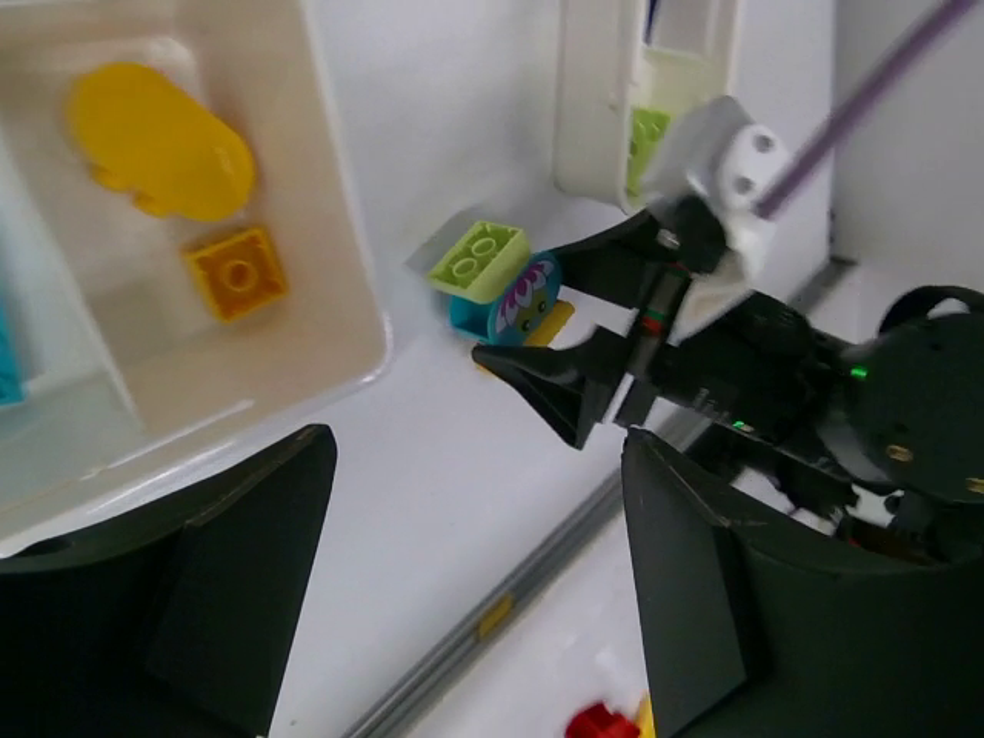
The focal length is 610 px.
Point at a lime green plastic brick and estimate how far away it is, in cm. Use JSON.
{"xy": [486, 260], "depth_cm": 31.4}
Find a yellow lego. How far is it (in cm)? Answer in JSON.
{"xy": [237, 272], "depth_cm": 25.7}
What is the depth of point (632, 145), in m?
0.389
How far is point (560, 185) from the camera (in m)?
0.389
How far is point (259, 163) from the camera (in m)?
0.242
